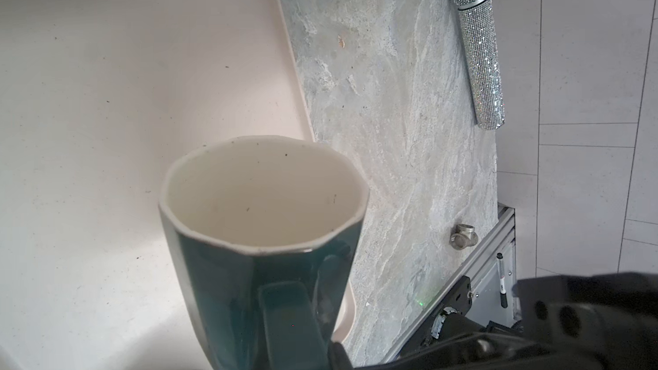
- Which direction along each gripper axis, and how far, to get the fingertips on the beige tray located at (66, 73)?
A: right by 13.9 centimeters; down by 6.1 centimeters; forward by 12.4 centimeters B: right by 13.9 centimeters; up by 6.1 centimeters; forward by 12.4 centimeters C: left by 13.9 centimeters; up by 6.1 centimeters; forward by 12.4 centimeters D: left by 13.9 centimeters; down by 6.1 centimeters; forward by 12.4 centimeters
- C
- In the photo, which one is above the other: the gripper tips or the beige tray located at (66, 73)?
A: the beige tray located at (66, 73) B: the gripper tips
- A
